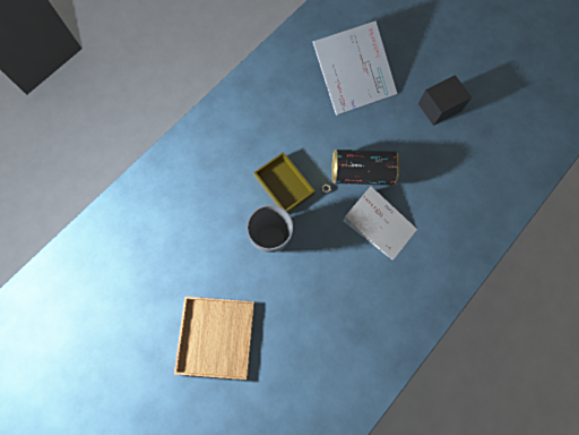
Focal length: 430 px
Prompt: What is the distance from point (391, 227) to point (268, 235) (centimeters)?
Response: 23.7cm

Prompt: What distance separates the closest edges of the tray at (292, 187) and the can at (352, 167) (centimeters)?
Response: 4.0cm

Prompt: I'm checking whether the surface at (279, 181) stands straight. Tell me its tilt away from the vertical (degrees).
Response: 90°

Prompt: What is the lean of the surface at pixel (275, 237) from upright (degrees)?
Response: 89°

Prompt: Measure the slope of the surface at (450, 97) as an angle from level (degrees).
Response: 0°

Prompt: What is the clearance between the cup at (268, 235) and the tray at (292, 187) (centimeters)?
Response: 2.0cm

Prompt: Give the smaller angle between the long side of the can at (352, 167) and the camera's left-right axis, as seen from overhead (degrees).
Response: 2°

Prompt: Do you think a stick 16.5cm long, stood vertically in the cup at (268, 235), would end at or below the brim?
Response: no

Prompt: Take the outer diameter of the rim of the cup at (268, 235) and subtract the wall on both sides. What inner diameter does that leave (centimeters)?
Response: 7.6cm

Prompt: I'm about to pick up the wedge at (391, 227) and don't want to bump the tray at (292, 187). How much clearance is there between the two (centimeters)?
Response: 7.7cm

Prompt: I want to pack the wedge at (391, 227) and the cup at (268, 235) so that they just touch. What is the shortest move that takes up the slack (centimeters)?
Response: 10.8cm

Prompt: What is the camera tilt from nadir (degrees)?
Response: 16°

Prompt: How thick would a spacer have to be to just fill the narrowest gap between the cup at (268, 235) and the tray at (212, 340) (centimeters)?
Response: 9.2cm

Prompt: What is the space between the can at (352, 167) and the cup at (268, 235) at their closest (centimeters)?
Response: 12.3cm

